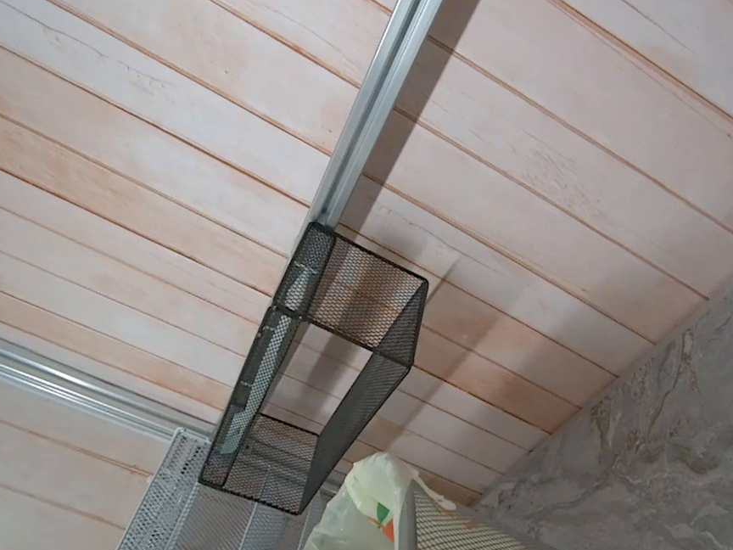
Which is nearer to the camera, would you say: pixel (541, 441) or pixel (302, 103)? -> pixel (302, 103)
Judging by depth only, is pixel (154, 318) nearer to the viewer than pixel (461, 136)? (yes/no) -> no
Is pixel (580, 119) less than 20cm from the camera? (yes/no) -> no
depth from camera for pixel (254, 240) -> about 67.7cm
